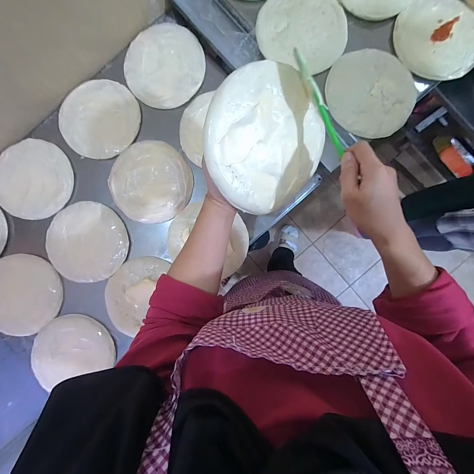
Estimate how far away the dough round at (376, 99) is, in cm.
55.5
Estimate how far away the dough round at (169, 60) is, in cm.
63.6
